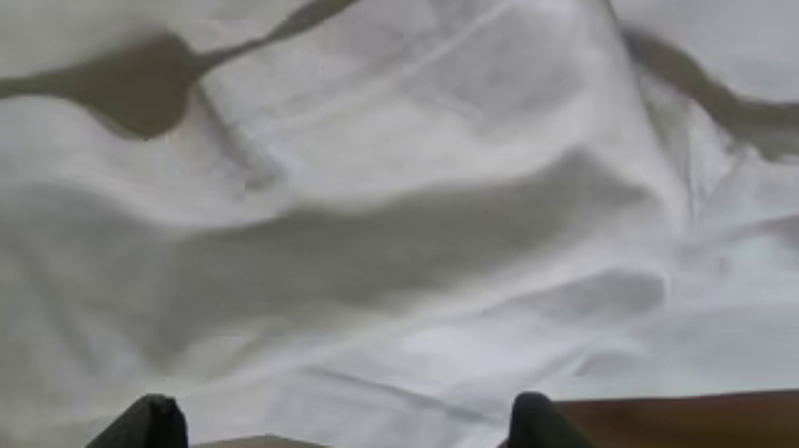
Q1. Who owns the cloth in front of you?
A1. I can't tell from the photo who owns the cloth.

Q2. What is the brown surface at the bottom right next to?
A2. The white cloth

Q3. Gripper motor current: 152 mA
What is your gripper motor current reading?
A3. My gripper motor current reads 152 mA.

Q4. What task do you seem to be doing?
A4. I seem to be handling a piece of white fabric, perhaps to fold it or straighten it out.

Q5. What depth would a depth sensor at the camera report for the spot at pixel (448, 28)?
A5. The camera is 17.6 centimetres from the spot at pixel (448, 28).

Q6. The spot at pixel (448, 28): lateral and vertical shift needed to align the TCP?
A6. Adjust 2.6 centimetres right and 1.9 centimetres up.

